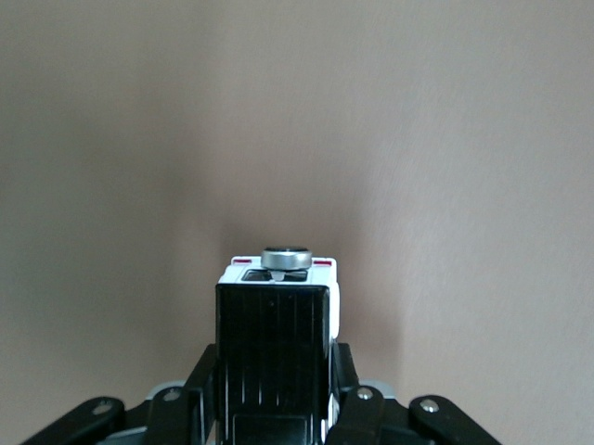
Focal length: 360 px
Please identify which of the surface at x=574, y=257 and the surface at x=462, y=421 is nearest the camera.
the surface at x=462, y=421
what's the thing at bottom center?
It's a boxy black and white device with a silver round knob-like piece on top.
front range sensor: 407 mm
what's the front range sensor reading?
The front range sensor reads 407 mm.
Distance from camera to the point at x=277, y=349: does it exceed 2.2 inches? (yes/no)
yes
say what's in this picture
A black and white device with a silver round piece on top sits between black arm-like parts, in front of a plain beige surface.
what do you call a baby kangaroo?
A joey
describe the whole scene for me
Most of the view is a plain beige-grey surface with soft shadows on it. At the bottom, black jointed parts with silver screws spread out to either side of a black and white boxy unit. No other separate objects are in view.
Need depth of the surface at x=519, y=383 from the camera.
6.7 inches
